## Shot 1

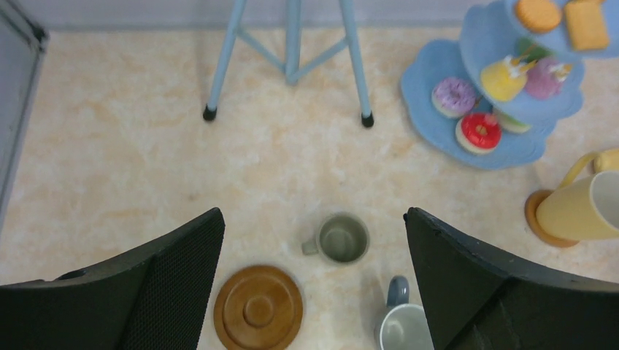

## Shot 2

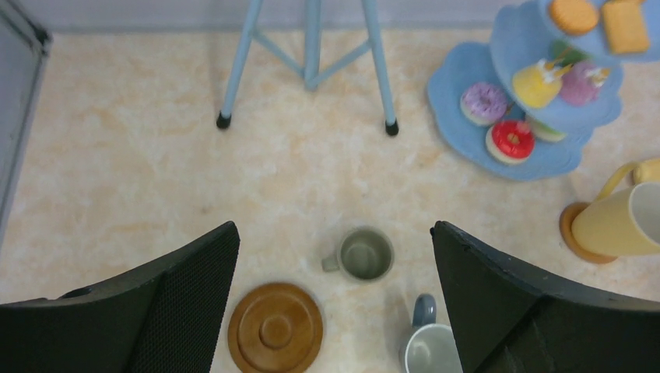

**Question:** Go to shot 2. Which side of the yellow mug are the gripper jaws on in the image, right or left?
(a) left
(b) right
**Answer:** (a) left

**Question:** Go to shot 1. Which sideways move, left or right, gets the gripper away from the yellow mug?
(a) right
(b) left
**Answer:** (b) left

